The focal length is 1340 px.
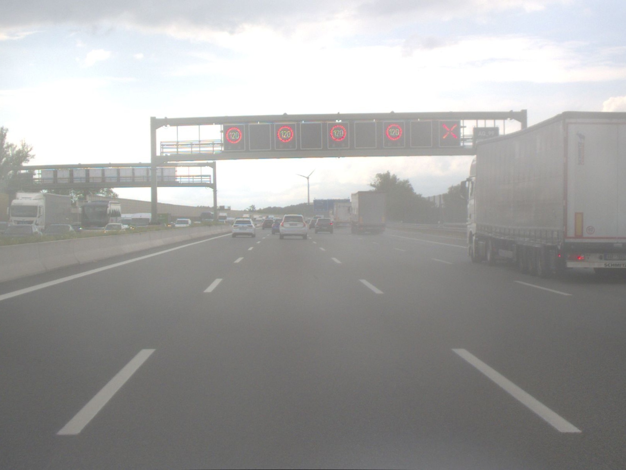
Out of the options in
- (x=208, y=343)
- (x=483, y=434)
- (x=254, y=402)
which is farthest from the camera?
(x=208, y=343)

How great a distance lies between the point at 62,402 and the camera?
11.1 meters

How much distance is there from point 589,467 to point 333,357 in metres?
6.40

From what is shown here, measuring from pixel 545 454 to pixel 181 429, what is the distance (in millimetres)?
2624

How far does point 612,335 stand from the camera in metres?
17.8

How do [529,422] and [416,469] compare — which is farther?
[529,422]

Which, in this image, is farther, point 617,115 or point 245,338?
point 617,115

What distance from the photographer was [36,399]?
11211 mm

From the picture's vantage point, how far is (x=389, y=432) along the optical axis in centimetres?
964

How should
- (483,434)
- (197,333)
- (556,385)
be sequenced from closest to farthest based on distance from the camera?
1. (483,434)
2. (556,385)
3. (197,333)

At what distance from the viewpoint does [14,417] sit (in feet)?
33.4

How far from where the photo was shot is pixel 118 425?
9804 mm

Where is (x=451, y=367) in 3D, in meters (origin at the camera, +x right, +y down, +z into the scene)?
(1.41, 1.35, 13.76)

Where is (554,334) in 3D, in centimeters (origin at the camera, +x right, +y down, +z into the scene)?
(321, 131, 1792)

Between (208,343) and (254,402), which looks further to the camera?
(208,343)

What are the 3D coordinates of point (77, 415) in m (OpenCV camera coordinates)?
(-1.80, 1.37, 10.23)

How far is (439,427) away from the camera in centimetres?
984

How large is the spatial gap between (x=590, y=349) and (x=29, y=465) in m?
9.00

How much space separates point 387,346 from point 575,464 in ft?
25.4

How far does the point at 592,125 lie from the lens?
98.4 ft

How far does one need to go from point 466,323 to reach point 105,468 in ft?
39.4

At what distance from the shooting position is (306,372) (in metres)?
13.1

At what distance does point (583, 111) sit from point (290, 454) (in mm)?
22956
